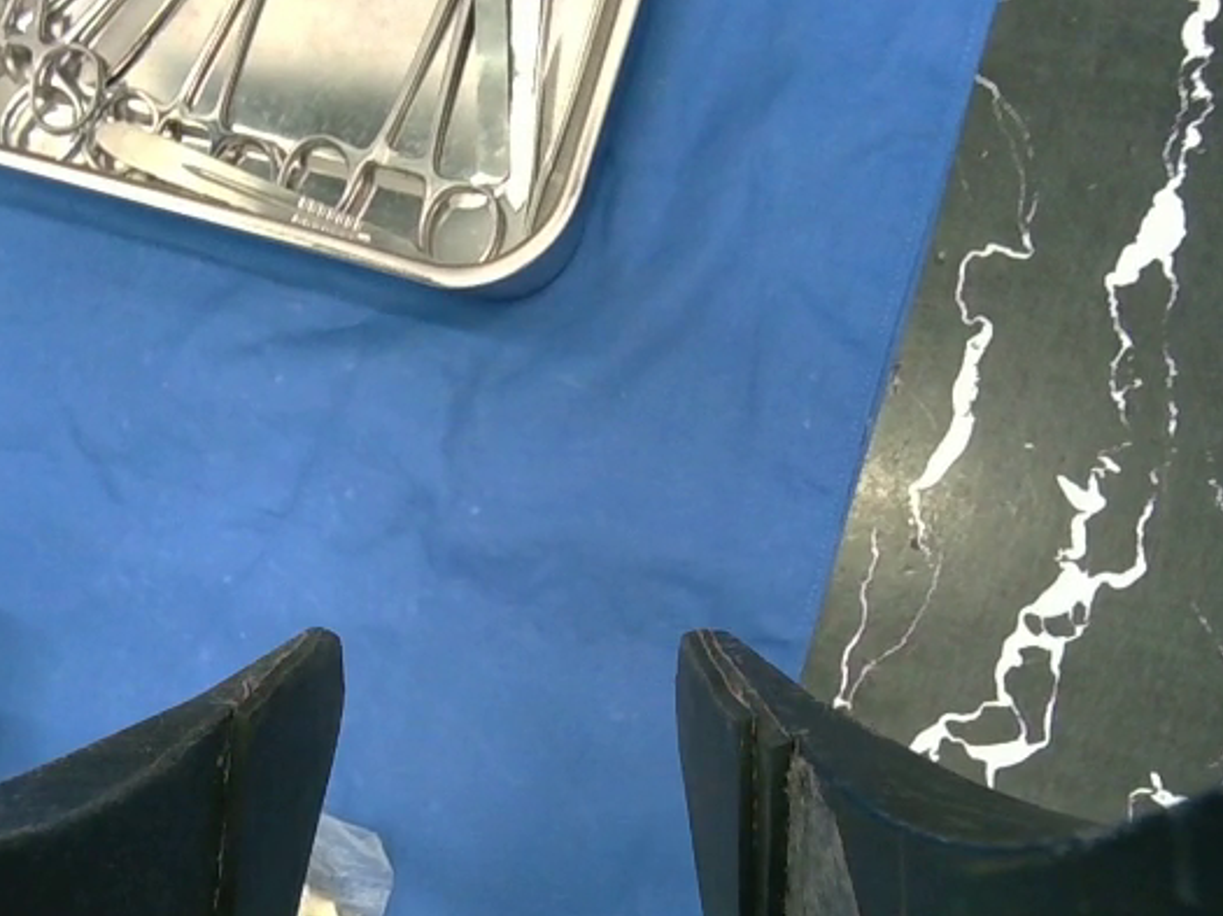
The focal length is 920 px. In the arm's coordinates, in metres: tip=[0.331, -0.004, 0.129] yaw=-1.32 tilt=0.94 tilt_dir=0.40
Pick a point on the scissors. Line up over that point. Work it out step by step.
Scissors: pixel (448, 196)
Going straight down, the gripper lands at: (589, 619)
Offset right in the image ~ -0.041 m
Offset up in the image ~ 0.121 m
Image right, in the arm's axes = (cos(yaw), sin(yaw)) = (cos(-1.32), sin(-1.32)) = (0.248, -0.969)
Image up, in the arm's axes = (-sin(yaw), cos(yaw)) = (0.969, 0.248)
Move = offset right * image right + offset up * image up = -0.041 * (0.248, -0.969) + 0.121 * (0.969, 0.248) = (0.107, 0.070) m
Goal = tip + move = (0.331, -0.004) + (0.107, 0.070) = (0.438, 0.066) m
Distance to move = sqrt(0.107**2 + 0.070**2) = 0.128 m
Lined up before moving (within 0.02 m)? 0.128 >= 0.02, so no
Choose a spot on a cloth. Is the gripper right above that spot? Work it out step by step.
Cloth: pixel (117, 462)
Going straight down, the gripper lands at: (589, 619)
Offset right in the image ~ -0.145 m
Offset up in the image ~ 0.046 m
Image right, in the arm's axes = (cos(yaw), sin(yaw)) = (cos(-1.32), sin(-1.32)) = (0.248, -0.969)
Image up, in the arm's axes = (-sin(yaw), cos(yaw)) = (0.969, 0.248)
Move = offset right * image right + offset up * image up = -0.145 * (0.248, -0.969) + 0.046 * (0.969, 0.248) = (0.009, 0.152) m
Goal = tip + move = (0.331, -0.004) + (0.009, 0.152) = (0.340, 0.148) m
Distance to move = sqrt(0.009**2 + 0.152**2) = 0.152 m
Lined up (within 0.02 m)? 0.152 >= 0.02, so no
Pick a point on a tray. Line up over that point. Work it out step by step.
Tray: pixel (397, 124)
Going straight down, the gripper lands at: (589, 619)
Offset right in the image ~ -0.056 m
Offset up in the image ~ 0.142 m
Image right, in the arm's axes = (cos(yaw), sin(yaw)) = (cos(-1.32), sin(-1.32)) = (0.248, -0.969)
Image up, in the arm's axes = (-sin(yaw), cos(yaw)) = (0.969, 0.248)
Move = offset right * image right + offset up * image up = -0.056 * (0.248, -0.969) + 0.142 * (0.969, 0.248) = (0.124, 0.089) m
Goal = tip + move = (0.331, -0.004) + (0.124, 0.089) = (0.455, 0.085) m
Distance to move = sqrt(0.124**2 + 0.089**2) = 0.153 m
Lined up before moving (within 0.02 m)? 0.153 >= 0.02, so no
